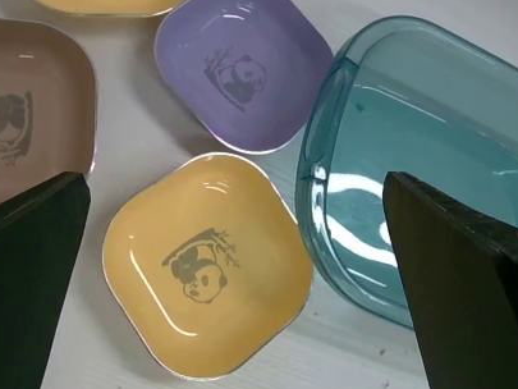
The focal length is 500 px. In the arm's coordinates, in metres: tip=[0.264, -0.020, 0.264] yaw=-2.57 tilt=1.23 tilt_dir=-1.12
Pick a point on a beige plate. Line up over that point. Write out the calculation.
Beige plate: pixel (207, 266)
Where the gripper would land: (131, 249)
Gap right in the image ≈ 0.062 m
Gap up in the image ≈ -0.011 m
Image right, in the arm's axes = (cos(yaw), sin(yaw)) = (cos(-2.57), sin(-2.57)) = (-0.841, -0.541)
Image up, in the arm's axes = (-sin(yaw), cos(yaw)) = (0.541, -0.841)
Move = gap right × image right + gap up × image up = 0.062 × (-0.841, -0.541) + (-0.011) × (0.541, -0.841) = (-0.058, -0.024) m
Target = tip + move = (0.264, -0.020) + (-0.058, -0.024) = (0.206, -0.044) m
Distance to move = √((-0.058)² + (-0.024)²) = 0.063 m
Lined up before moving (within 0.02 m)? 0.063 ≥ 0.02, so no
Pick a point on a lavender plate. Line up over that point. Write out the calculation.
Lavender plate: pixel (244, 59)
Where the gripper would land: (131, 249)
Gap right in the image ≈ 0.089 m
Gap up in the image ≈ 0.170 m
Image right, in the arm's axes = (cos(yaw), sin(yaw)) = (cos(-2.57), sin(-2.57)) = (-0.841, -0.541)
Image up, in the arm's axes = (-sin(yaw), cos(yaw)) = (0.541, -0.841)
Move = gap right × image right + gap up × image up = 0.089 × (-0.841, -0.541) + 0.170 × (0.541, -0.841) = (0.017, -0.191) m
Target = tip + move = (0.264, -0.020) + (0.017, -0.191) = (0.281, -0.211) m
Distance to move = √(0.017² + (-0.191)²) = 0.192 m
Lined up before moving (within 0.02 m)? 0.192 ≥ 0.02, so no
